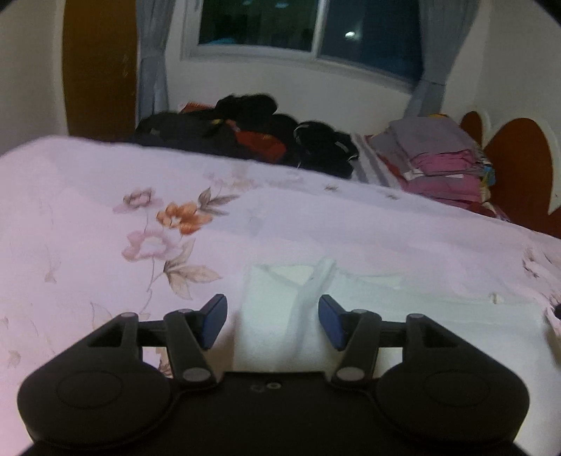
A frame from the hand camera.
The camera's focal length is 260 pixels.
**Question:** How far is the spot at column 152, row 71 from where the picture was taken?
**Answer:** 50.5 in, roughly.

**Question:** What depth would a depth sensor at the camera report for the spot at column 441, row 301?
**Answer:** Close to 8.6 in.

**Question:** Could you work out the distance between the spot at column 207, row 425 and the spot at column 430, row 290?
**Answer:** Close to 10.2 in.

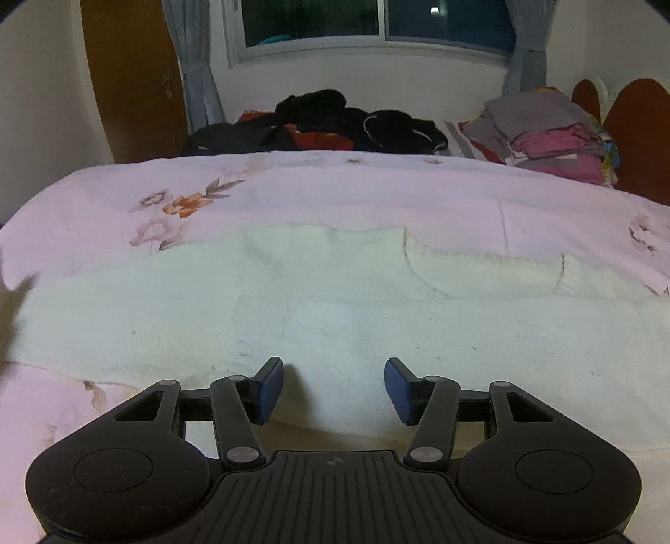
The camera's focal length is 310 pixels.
**Question:** How far is the spot at column 437, row 442 from where the picture was taken?
**Answer:** 2.4 in, roughly.

**Question:** What depth would a depth sensor at the camera report for the spot at column 167, row 98?
**Answer:** Close to 59.8 in.

**Question:** Could you work out the distance between the spot at column 84, row 233 and the spot at column 437, row 442?
**Answer:** Close to 16.4 in.

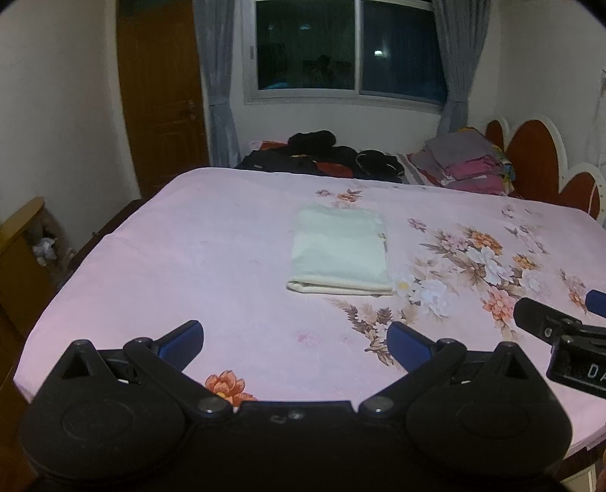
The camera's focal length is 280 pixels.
**Question:** How far is the spot at column 281, row 55 from where the picture was taken?
**Answer:** 69.7 in, roughly.

**Question:** What depth would a depth sensor at the camera report for the spot at column 467, row 334?
**Answer:** Close to 14.7 in.

**Question:** Could you work out the distance between the spot at column 242, row 272 and the spot at column 467, row 334?
**Answer:** Close to 15.8 in.

